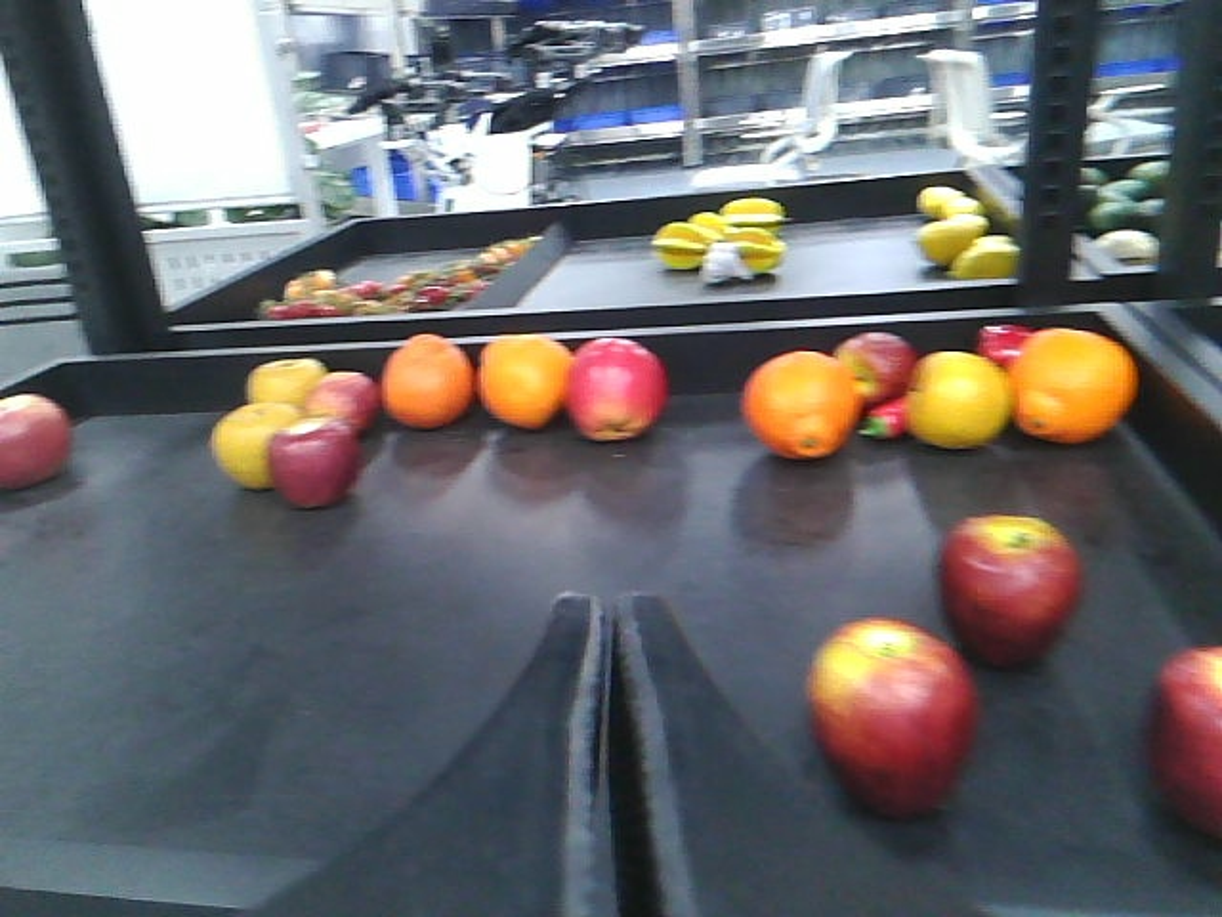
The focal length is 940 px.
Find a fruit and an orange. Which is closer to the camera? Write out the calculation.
Fruit: pixel (35, 428), depth ≈ 93.0 cm
Orange: pixel (799, 396), depth ≈ 78.2 cm
Compare the depths: 78.2 < 93.0
Closer: orange
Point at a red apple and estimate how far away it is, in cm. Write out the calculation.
Location: (892, 698)
Edge pixels: (854, 798), (922, 629)
Apparent size = √((922 - 854)² + (798 - 629)²) = 182 px
True size ≈ 8.4 cm
Distance from the camera = focal length × true size / apparent size = 940 × 8.4 / 182 = 43.4 cm
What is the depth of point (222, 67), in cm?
168.3
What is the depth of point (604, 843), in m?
0.121
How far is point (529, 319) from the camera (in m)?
1.110
